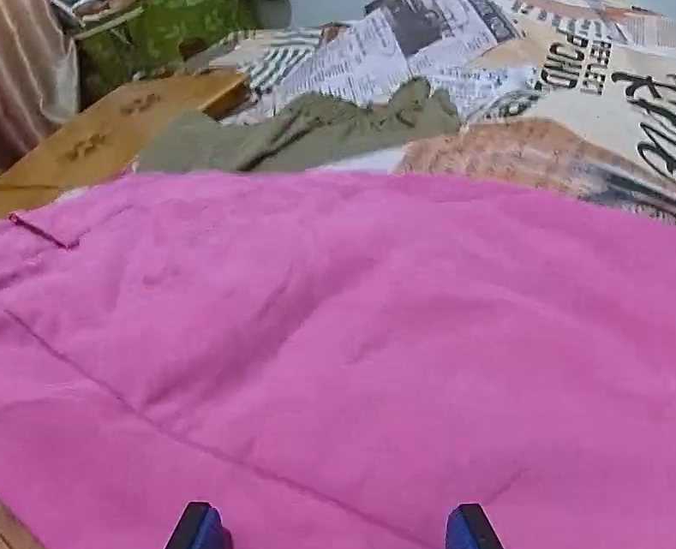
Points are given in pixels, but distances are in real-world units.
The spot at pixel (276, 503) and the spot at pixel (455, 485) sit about 0.04 m from each other.
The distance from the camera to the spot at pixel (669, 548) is 0.09 m.
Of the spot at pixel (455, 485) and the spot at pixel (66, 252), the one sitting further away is the spot at pixel (66, 252).
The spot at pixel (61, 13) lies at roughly 1.49 m from the camera.
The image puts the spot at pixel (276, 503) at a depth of 0.12 m.
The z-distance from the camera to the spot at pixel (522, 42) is 0.56 m.
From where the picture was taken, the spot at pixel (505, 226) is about 0.19 m away.
